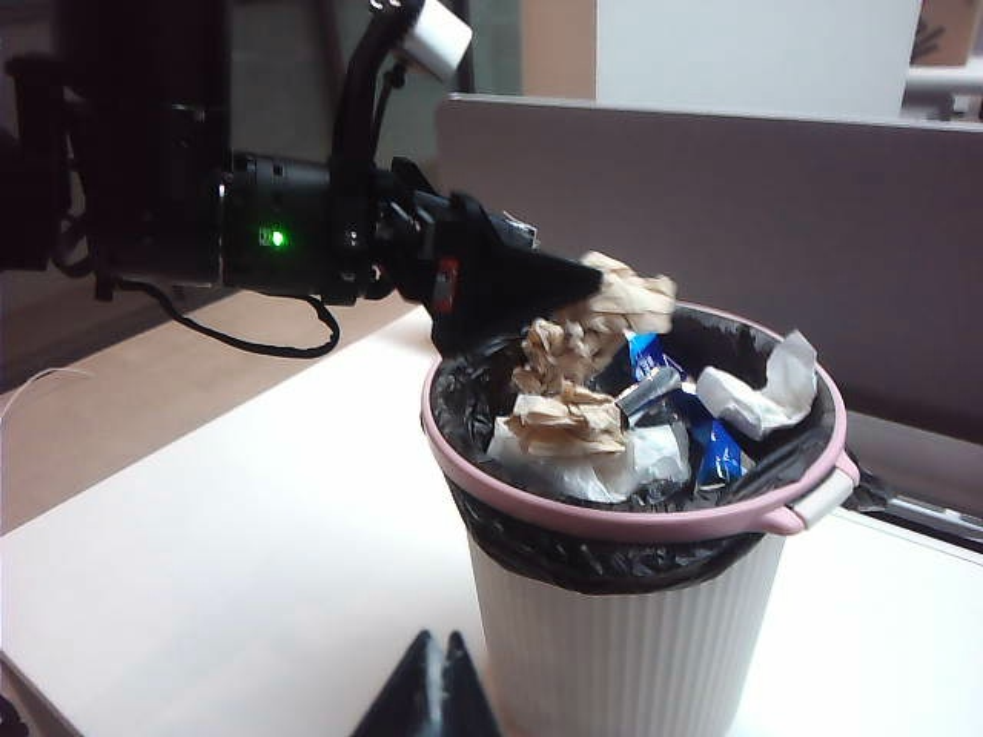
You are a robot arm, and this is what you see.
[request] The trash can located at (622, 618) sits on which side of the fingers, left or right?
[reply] right
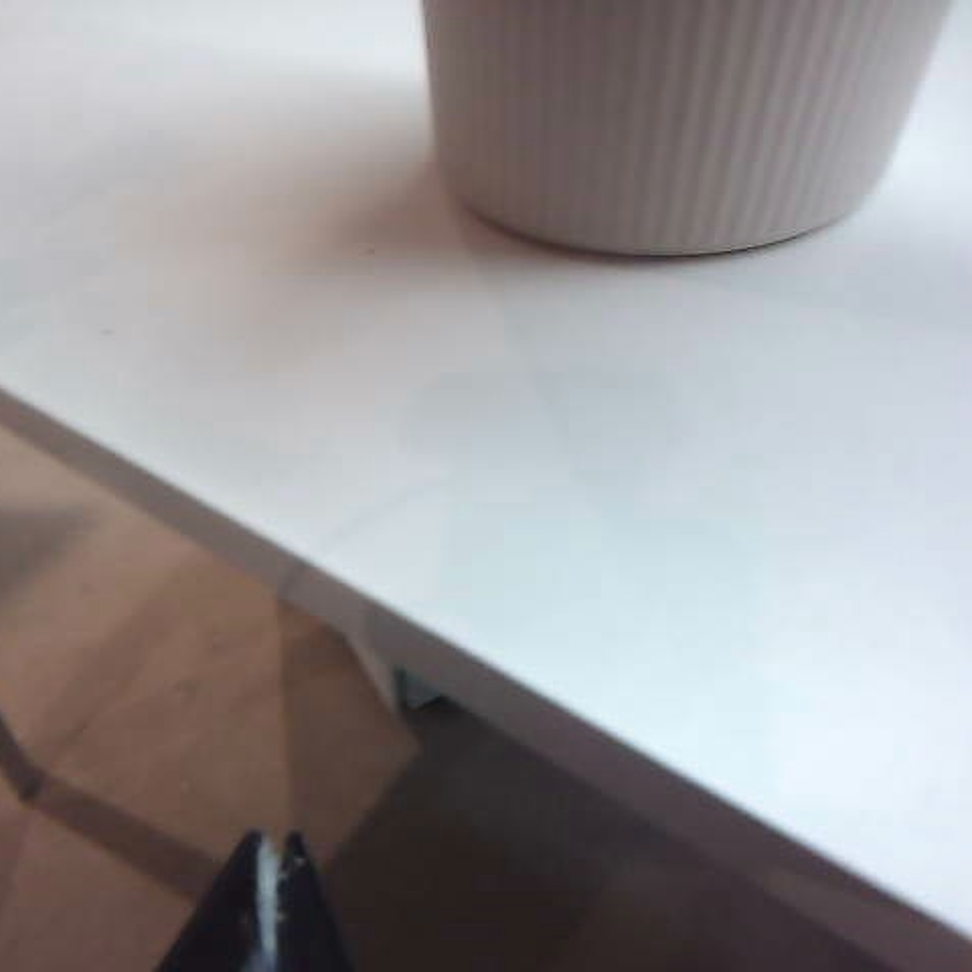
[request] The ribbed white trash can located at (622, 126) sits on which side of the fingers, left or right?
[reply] right
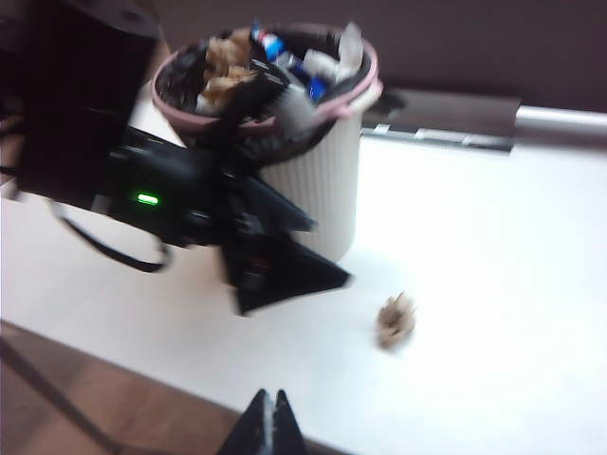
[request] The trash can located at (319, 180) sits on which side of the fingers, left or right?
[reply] right
